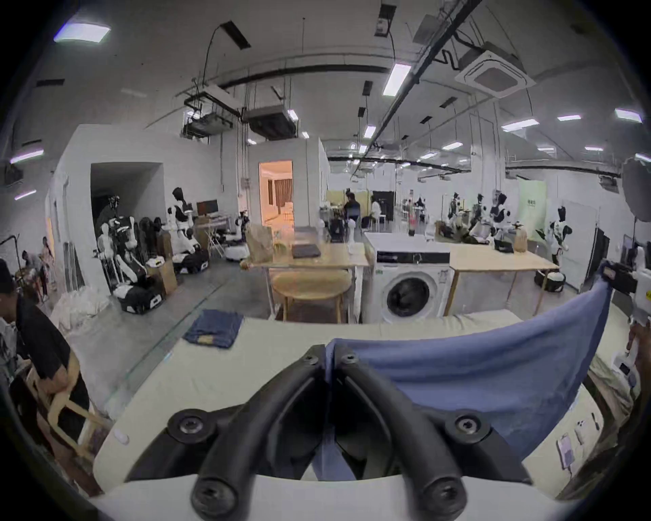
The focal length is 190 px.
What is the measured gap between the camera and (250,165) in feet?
18.155

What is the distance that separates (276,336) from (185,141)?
18.279 ft

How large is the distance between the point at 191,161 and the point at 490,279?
23.989 ft

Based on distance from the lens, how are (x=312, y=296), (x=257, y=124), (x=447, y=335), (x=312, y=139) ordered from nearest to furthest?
(x=447, y=335)
(x=312, y=296)
(x=257, y=124)
(x=312, y=139)

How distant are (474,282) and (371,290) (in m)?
2.480

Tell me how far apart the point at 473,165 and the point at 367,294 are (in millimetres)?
6654

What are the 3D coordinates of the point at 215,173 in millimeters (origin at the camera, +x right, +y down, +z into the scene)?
(-3376, -2672, 4920)

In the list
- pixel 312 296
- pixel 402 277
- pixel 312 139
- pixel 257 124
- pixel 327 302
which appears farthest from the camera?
pixel 312 139

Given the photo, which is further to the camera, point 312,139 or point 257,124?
point 312,139

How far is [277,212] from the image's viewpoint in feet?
21.956

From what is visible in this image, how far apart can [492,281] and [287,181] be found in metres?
6.473

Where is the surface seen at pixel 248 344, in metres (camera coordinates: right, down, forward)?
(-0.352, 0.380, 0.788)

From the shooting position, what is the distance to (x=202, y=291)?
2376 millimetres

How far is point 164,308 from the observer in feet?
6.237

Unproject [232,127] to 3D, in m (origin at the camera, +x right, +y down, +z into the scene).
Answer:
(-2.792, -4.017, 4.468)

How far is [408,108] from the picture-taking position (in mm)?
5891

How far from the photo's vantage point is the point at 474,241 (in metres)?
4.021

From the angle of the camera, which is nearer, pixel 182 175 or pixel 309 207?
pixel 182 175

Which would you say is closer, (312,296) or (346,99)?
(312,296)

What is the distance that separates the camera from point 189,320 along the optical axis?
175.4cm

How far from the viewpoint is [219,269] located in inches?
127.23

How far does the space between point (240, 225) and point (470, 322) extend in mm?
3574

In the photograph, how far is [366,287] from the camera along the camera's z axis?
4.936ft
